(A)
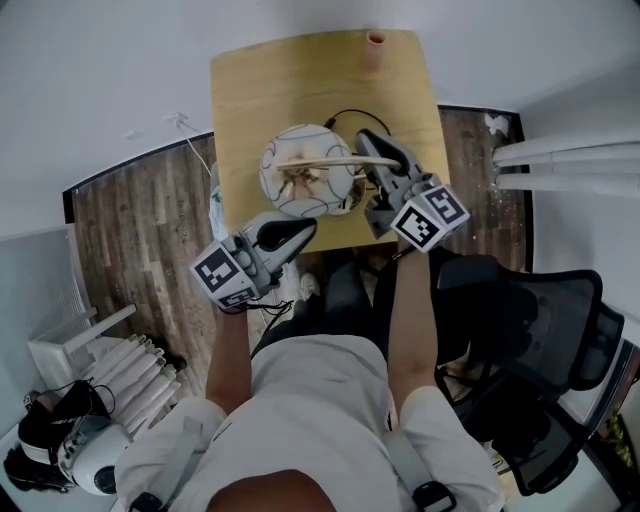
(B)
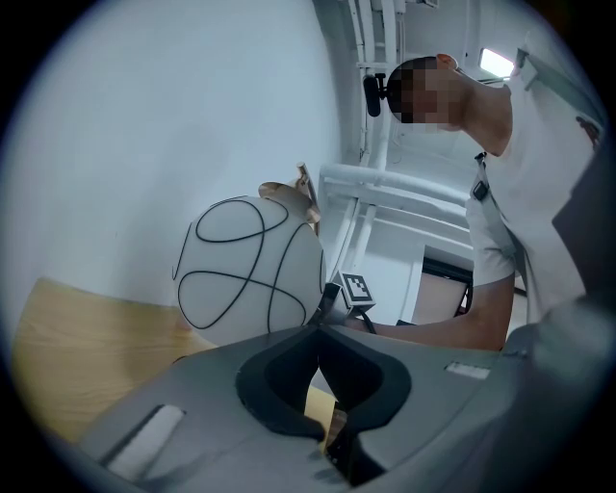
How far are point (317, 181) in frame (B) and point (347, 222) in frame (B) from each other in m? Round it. 0.5
